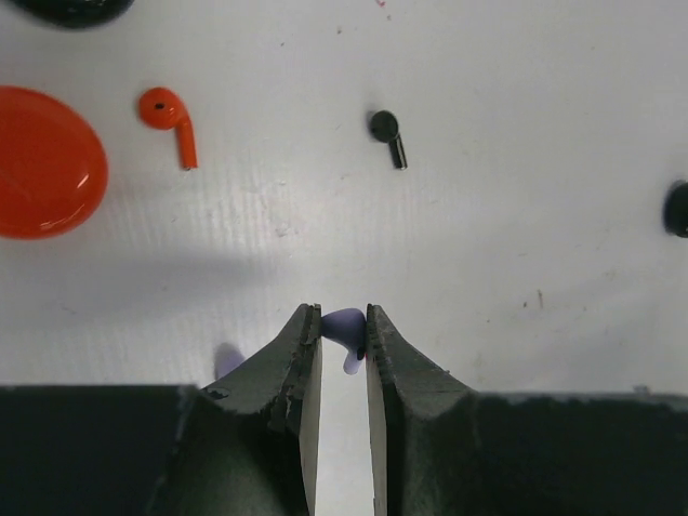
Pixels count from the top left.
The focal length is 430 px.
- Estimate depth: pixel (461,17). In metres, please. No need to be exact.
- 0.23 metres.
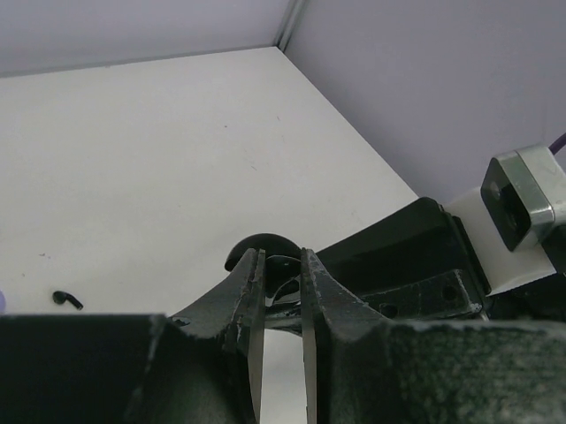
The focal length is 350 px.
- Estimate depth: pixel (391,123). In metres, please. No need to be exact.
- 0.74 metres.
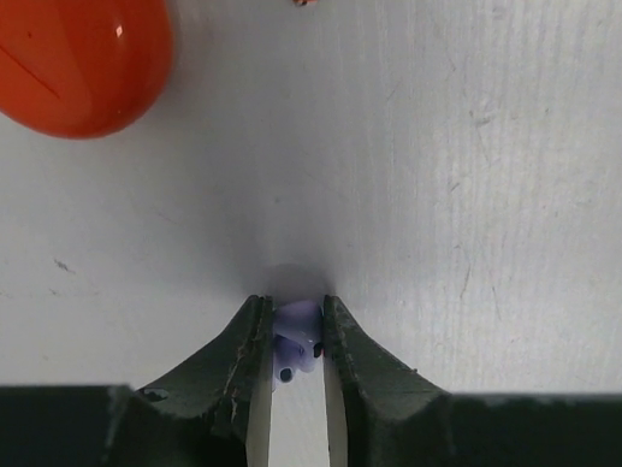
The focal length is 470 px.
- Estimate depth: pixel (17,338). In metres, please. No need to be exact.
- 0.17 metres.
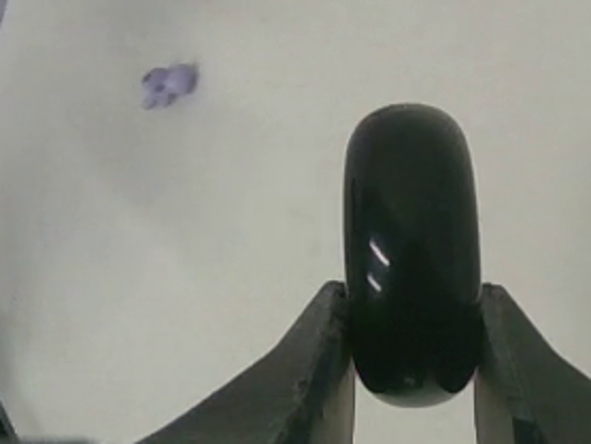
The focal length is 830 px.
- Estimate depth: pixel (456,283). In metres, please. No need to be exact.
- 0.12 metres.
